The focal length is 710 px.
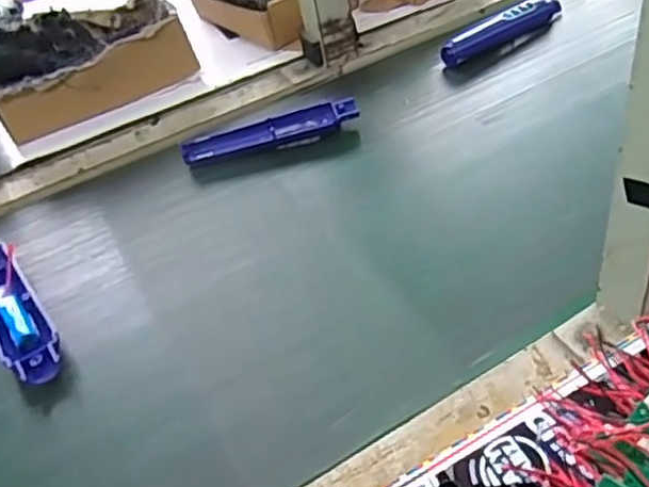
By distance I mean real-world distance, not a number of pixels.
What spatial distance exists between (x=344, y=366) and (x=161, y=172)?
31.1 centimetres

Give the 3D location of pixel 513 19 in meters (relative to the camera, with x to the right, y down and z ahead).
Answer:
(0.216, -0.256, 0.781)

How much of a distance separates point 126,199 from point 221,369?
237 millimetres

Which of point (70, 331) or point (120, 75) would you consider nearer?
point (70, 331)

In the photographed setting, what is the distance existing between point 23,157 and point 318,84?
31.0 centimetres

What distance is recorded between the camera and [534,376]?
1.521 ft

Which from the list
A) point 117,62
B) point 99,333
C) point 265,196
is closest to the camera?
point 99,333

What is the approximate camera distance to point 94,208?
2.225 ft

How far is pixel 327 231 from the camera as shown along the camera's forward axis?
0.614m

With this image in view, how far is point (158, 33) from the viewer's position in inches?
29.73

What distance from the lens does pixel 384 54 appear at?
0.802 m

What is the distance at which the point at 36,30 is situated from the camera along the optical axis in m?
0.756

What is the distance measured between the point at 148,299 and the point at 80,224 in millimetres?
132

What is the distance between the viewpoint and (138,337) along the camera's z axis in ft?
1.814

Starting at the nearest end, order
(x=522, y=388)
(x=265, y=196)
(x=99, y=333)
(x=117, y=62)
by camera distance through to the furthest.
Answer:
(x=522, y=388), (x=99, y=333), (x=265, y=196), (x=117, y=62)

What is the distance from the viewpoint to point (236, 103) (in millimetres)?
766

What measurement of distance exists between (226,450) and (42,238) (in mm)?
290

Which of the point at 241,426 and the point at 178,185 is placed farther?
the point at 178,185

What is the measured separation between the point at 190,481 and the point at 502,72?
52.2 cm

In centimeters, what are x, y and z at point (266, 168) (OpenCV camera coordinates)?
(-5.4, -7.2, 68.5)

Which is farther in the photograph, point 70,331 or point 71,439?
point 70,331

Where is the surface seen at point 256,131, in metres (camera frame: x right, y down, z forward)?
(-0.065, -0.110, 0.700)

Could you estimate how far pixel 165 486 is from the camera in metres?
0.474
